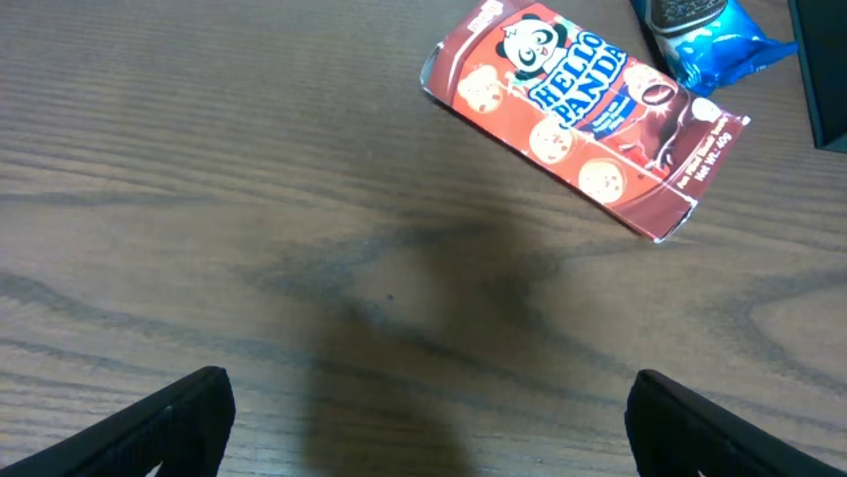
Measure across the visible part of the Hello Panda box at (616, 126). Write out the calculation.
Real span ~ 13.6 cm
Opposite edges: (458, 28), (707, 183)
Apparent span = sqrt((707 - 458)**2 + (183 - 28)**2) = 293 px
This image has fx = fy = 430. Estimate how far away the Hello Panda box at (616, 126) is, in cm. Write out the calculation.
Depth = focal length * real span / apparent span = 430 * 13.6 / 293 = 20.0 cm
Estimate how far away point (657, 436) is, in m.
0.082
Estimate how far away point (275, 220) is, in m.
0.214
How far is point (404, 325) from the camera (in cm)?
19.8
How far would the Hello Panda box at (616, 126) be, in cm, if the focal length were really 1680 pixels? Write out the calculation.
Depth = focal length * real span / apparent span = 1680 * 13.6 / 293 = 78.0 cm
